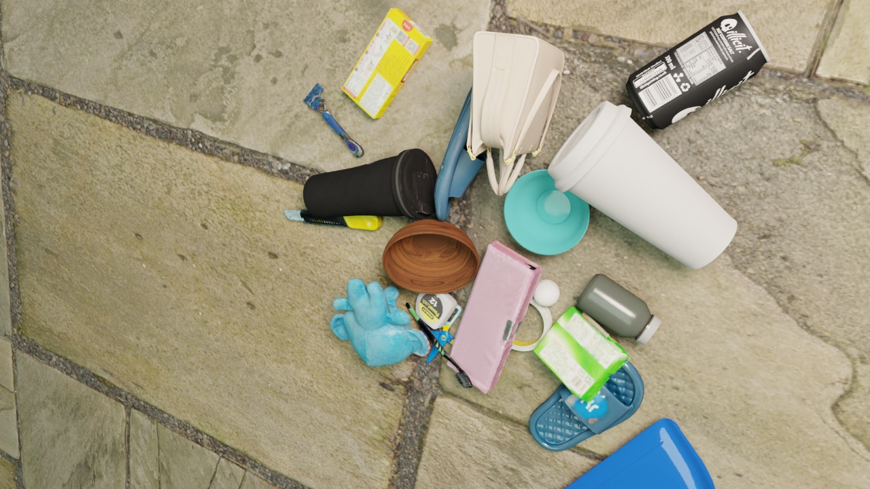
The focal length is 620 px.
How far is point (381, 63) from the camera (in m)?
0.942
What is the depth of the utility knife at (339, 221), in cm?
107.4
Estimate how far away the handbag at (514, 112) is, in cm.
80.3
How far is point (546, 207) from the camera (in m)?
0.866
